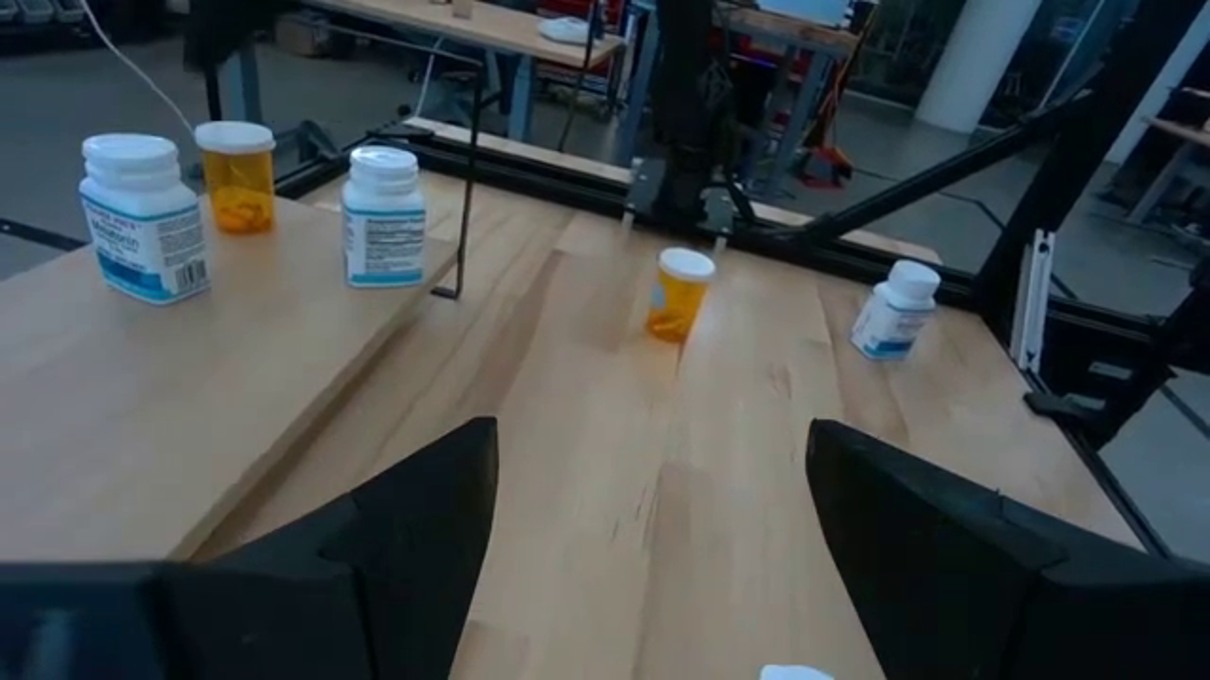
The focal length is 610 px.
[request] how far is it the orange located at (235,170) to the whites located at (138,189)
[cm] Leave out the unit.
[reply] 10.2
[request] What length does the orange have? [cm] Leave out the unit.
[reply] 7.4
